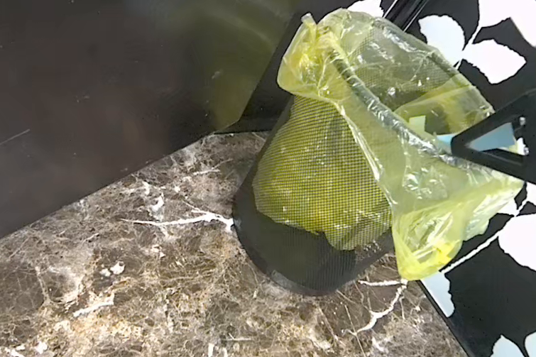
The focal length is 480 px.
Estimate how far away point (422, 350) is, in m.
0.639
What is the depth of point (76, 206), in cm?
54.6
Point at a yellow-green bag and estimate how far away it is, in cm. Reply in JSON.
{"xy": [357, 175], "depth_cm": 48.0}
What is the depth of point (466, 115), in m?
0.545
